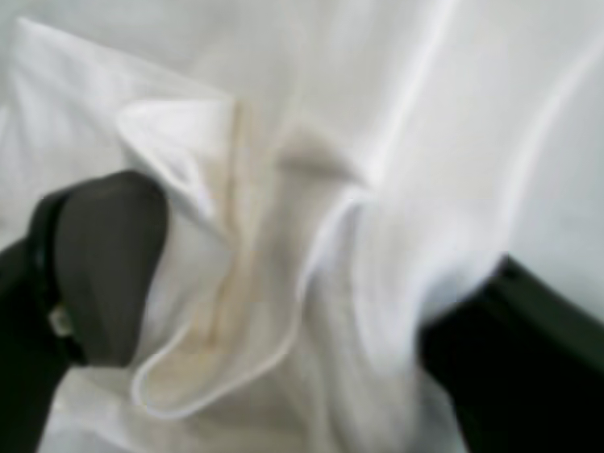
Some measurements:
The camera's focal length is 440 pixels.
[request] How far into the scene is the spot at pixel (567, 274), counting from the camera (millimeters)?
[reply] about 99 mm
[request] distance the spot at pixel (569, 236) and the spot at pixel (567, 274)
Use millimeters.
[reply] about 8 mm
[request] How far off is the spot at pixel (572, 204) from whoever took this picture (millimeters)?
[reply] about 100 mm
